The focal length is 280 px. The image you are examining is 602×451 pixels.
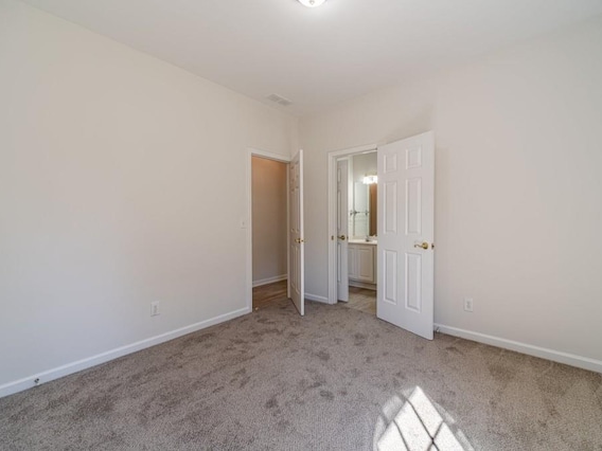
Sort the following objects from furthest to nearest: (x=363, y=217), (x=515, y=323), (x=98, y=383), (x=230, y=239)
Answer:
(x=363, y=217) > (x=230, y=239) > (x=515, y=323) > (x=98, y=383)

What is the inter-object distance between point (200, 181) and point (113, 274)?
49.4 inches

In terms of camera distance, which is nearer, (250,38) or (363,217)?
(250,38)

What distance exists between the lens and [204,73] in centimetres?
307

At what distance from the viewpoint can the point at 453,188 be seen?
9.59 ft

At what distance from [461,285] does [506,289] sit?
14.8 inches

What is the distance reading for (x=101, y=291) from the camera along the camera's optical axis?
2.44 m

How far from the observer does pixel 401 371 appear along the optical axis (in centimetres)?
225

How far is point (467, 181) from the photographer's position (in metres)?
2.83

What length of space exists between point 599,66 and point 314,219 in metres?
3.13

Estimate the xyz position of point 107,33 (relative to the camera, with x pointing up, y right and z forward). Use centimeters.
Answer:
(163, -163, 240)

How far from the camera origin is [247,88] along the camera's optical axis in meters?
3.40

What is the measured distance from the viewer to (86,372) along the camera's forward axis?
2.29 metres

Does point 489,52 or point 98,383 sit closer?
point 98,383

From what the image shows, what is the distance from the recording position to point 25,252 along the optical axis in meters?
2.08

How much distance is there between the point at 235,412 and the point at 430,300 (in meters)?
2.06

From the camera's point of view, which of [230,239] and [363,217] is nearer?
[230,239]

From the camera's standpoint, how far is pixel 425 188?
288cm

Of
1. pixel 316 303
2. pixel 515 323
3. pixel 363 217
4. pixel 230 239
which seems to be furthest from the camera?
pixel 363 217

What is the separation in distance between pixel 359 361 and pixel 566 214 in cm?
211

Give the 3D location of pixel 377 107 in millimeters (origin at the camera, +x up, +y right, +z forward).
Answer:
(1465, 957, 3496)

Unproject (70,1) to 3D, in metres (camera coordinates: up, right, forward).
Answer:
(1.61, -1.66, 2.05)

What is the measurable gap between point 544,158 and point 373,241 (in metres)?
2.88
